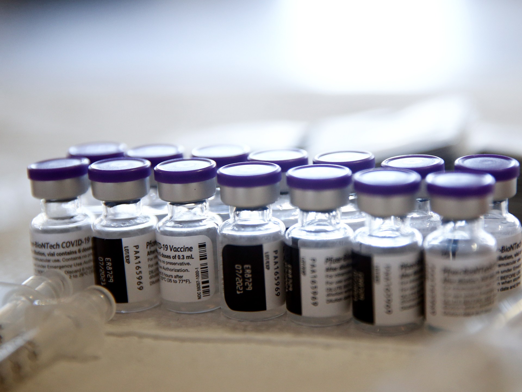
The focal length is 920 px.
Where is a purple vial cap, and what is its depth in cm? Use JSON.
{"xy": [460, 184], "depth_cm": 20.8}
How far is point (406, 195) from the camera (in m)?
0.213
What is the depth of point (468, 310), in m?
0.213
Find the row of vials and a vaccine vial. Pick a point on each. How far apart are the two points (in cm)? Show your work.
Row of vials: pixel (282, 233), depth ≈ 22.9 cm
Vaccine vial: pixel (387, 254), depth ≈ 21.5 cm
Offset across the image ≈ 2.6 cm
Depth offset = 22.9 - 21.5 = 1.4 cm
Total distance = √(offset across the image² + depth offset²) = √(2.6² + 1.4²) = 3.0 cm
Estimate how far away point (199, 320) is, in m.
0.234
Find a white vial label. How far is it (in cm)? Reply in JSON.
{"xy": [459, 288], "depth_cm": 21.1}
